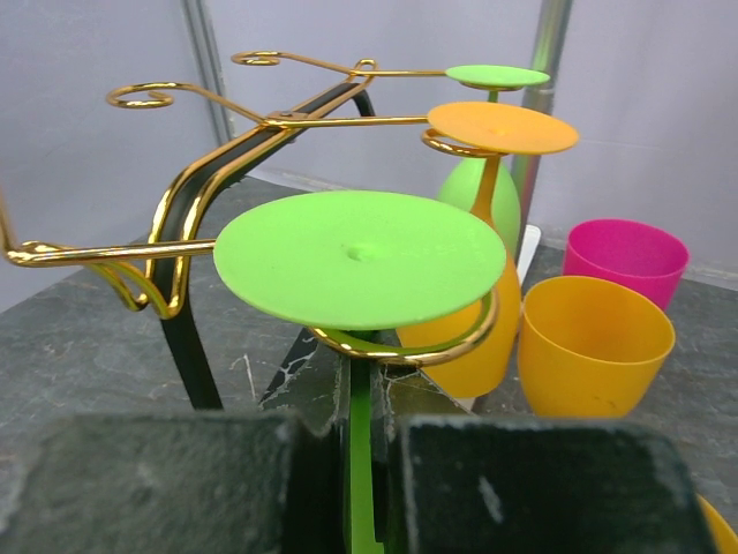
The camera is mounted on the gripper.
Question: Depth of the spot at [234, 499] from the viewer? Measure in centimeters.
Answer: 3

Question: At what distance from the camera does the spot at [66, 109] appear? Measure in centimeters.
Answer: 66

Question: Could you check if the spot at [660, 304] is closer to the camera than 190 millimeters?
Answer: no

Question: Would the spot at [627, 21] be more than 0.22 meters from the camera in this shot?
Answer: yes

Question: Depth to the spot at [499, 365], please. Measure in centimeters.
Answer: 29

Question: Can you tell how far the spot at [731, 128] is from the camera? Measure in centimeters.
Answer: 47

